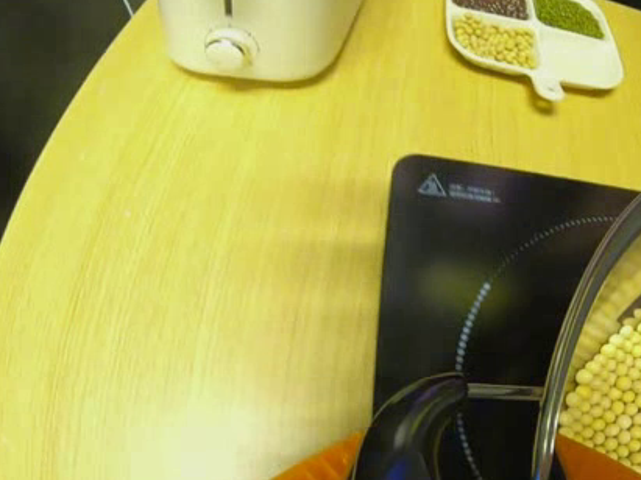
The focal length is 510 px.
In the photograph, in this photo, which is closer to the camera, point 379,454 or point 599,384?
point 379,454

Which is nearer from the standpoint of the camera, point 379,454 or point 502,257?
point 379,454

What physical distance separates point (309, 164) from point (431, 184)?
87mm

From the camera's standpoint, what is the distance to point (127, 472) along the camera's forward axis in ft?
0.690

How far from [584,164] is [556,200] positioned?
0.323ft

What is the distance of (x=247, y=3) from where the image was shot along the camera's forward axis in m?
0.258

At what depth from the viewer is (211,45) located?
0.289m

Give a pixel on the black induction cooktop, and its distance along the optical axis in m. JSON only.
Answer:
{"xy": [471, 256], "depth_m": 0.216}

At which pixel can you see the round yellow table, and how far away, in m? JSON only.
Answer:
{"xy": [191, 278], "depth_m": 0.259}

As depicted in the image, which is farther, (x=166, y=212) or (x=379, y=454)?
(x=166, y=212)

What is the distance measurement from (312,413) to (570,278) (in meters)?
0.143

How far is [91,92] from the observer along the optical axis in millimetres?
318

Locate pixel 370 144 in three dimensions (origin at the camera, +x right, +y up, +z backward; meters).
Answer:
(0.029, 0.067, -0.302)

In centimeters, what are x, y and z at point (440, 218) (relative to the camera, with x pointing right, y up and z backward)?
(5.5, 1.1, -22.5)

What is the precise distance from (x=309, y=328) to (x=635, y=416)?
158 mm

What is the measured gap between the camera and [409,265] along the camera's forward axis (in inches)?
8.49

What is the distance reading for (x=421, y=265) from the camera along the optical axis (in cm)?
21.5

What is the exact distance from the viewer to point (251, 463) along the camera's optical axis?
214 millimetres

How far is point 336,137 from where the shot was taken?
30.4 centimetres
